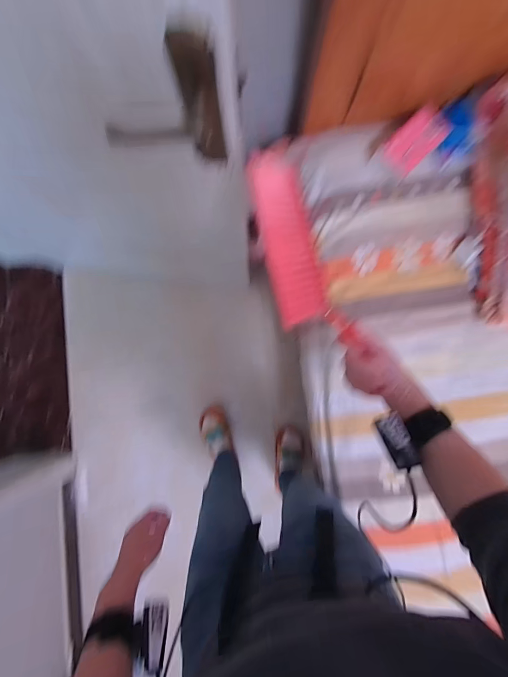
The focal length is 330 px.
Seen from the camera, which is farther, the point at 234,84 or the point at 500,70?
the point at 500,70

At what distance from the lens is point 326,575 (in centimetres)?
44.5

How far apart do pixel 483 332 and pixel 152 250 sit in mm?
1168

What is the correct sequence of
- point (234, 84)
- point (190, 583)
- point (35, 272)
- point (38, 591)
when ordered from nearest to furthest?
point (234, 84) → point (190, 583) → point (38, 591) → point (35, 272)

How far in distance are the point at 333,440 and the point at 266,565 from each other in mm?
429

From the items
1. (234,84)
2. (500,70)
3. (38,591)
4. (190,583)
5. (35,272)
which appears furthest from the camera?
(35,272)

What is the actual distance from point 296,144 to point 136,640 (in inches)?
41.84

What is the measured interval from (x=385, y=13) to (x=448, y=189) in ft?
1.352

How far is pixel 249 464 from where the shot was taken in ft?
4.400

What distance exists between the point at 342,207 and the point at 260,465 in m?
0.995

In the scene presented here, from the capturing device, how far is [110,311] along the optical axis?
1442 mm

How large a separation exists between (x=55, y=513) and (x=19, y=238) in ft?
3.722

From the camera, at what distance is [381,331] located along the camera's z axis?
2.821 ft

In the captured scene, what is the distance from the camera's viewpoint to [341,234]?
2.876 feet

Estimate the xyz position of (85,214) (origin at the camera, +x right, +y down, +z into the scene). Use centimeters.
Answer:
(-67.8, -50.2, 132.9)

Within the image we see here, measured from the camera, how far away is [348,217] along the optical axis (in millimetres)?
865

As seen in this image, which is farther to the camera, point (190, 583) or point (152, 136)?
point (190, 583)

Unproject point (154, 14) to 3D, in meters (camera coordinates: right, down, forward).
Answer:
(-0.096, -0.314, 0.319)

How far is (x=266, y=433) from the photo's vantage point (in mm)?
1344

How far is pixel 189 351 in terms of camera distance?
57.11 inches

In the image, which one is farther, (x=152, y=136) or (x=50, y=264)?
(x=50, y=264)

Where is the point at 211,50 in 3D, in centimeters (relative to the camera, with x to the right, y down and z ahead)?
(-4.4, -30.1, 34.4)

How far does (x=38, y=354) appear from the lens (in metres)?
1.443
